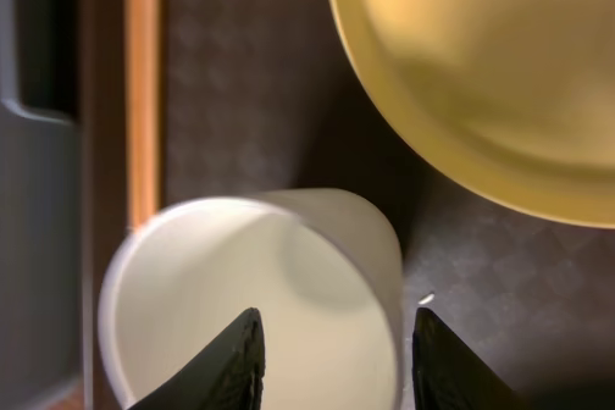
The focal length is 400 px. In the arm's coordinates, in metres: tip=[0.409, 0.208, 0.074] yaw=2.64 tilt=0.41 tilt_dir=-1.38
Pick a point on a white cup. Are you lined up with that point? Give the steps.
White cup: at (286, 253)
Spot straight below the gripper: (383, 260)
Error right in the image: about -0.040 m
Error up in the image: about 0.002 m
Image right, in the arm's axes = (cos(yaw), sin(yaw)) = (cos(2.64), sin(2.64)) = (-0.877, 0.481)
Image up, in the arm's axes = (-sin(yaw), cos(yaw)) = (-0.481, -0.877)
Move = error right * image right + error up * image up = -0.040 * (-0.877, 0.481) + 0.002 * (-0.481, -0.877) = (0.034, -0.021) m
Target = tip + move = (0.409, 0.208) + (0.034, -0.021) = (0.443, 0.187) m
Distance to move = sqrt(0.034^2 + (-0.021)^2) = 0.040 m
Lined up (within 0.02 m)? 0.040 >= 0.02, so no
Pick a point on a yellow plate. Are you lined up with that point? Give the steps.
Yellow plate: at (544, 82)
Spot straight below the gripper: (383, 260)
Error right in the image: about 0.059 m
Error up in the image: about 0.072 m
Image right, in the arm's axes = (cos(yaw), sin(yaw)) = (cos(2.64), sin(2.64)) = (-0.877, 0.481)
Image up, in the arm's axes = (-sin(yaw), cos(yaw)) = (-0.481, -0.877)
Move = error right * image right + error up * image up = 0.059 * (-0.877, 0.481) + 0.072 * (-0.481, -0.877) = (-0.086, -0.035) m
Target = tip + move = (0.409, 0.208) + (-0.086, -0.035) = (0.323, 0.173) m
Distance to move = sqrt((-0.086)^2 + (-0.035)^2) = 0.093 m
Lined up (within 0.02 m)? 0.093 >= 0.02, so no
